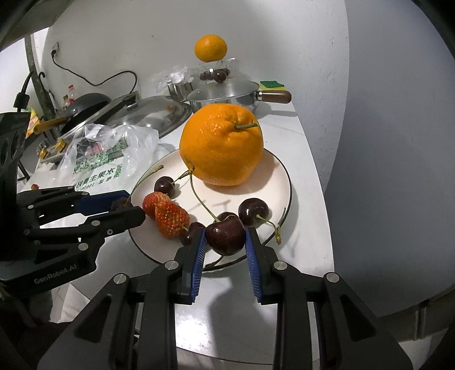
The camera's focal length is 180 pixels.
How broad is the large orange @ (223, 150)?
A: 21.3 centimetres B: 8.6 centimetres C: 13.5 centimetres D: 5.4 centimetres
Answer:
B
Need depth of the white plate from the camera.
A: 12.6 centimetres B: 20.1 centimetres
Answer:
B
